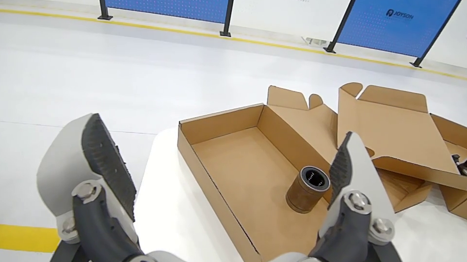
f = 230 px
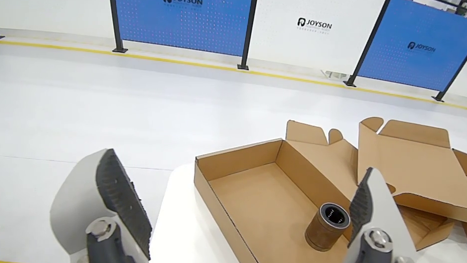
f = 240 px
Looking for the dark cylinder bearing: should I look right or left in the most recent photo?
right
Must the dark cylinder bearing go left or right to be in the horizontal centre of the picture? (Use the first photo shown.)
left
